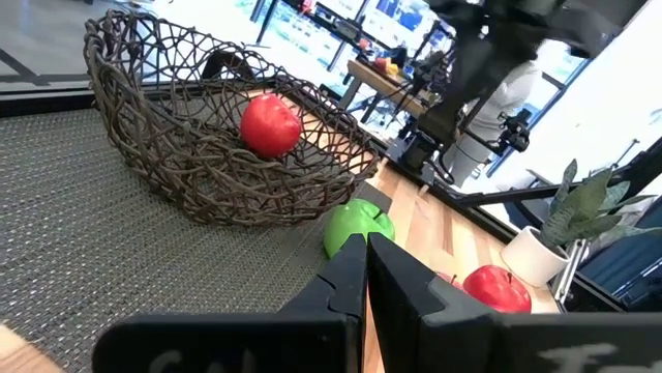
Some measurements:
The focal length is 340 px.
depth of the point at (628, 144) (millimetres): 3390
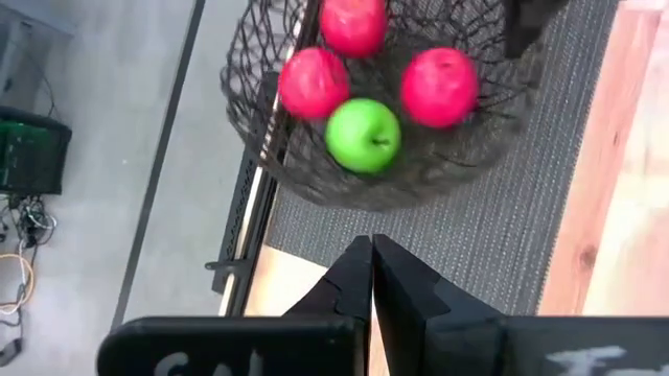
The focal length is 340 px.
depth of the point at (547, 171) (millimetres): 372
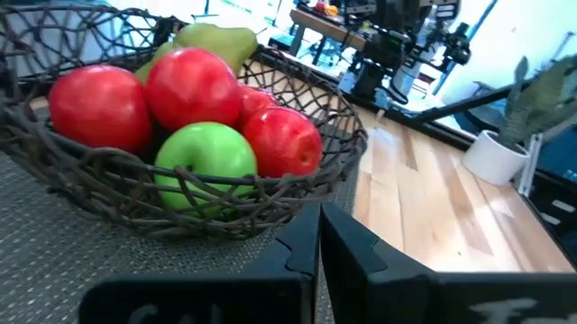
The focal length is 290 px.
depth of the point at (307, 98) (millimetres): 616
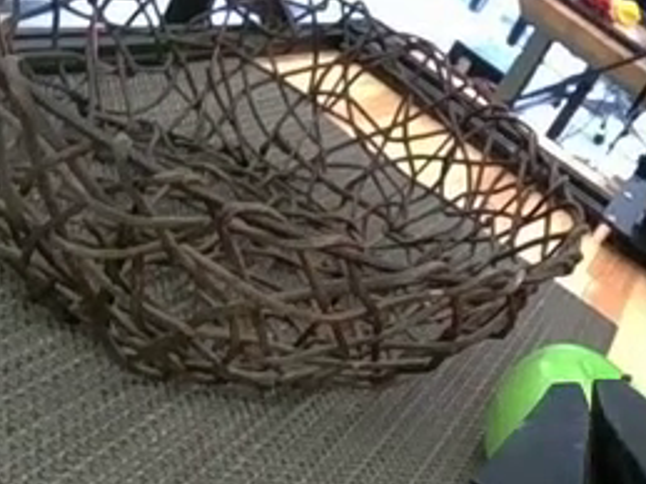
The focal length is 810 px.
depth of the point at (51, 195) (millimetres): 274
